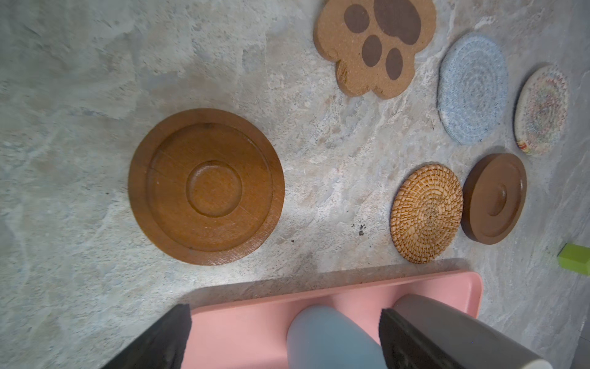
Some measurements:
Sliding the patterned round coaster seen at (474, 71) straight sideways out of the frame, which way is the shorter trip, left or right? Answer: right
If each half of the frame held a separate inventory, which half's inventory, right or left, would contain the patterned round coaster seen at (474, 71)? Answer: right
